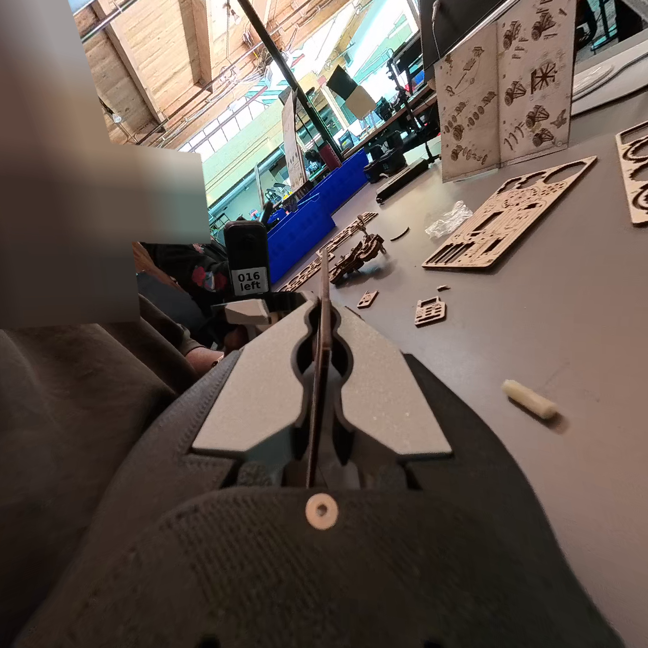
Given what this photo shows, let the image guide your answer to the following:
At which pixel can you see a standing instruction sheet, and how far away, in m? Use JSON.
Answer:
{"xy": [501, 95], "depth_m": 0.357}

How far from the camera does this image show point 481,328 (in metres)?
0.209

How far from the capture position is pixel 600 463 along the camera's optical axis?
4.60 inches

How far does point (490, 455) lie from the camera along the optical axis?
0.063 metres

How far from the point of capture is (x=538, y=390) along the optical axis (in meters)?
0.153

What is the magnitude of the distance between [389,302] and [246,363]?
25.4cm

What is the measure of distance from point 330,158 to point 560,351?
133.1 centimetres

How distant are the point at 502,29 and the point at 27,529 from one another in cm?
65.0

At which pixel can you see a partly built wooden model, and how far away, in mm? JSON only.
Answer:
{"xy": [357, 259], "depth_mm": 418}

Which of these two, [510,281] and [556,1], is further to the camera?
[556,1]

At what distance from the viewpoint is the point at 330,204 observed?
1046mm

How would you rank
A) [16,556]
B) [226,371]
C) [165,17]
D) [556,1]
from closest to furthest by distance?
1. [226,371]
2. [16,556]
3. [556,1]
4. [165,17]

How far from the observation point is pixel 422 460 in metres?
0.062

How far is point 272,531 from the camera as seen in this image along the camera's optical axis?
4.7 cm

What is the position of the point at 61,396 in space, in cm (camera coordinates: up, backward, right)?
(-6.2, -23.4, -22.5)

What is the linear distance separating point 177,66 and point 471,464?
6.556m

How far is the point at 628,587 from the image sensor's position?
0.302ft

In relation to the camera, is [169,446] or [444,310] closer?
[169,446]

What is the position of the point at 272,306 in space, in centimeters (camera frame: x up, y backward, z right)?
(1.7, -26.2, -5.0)
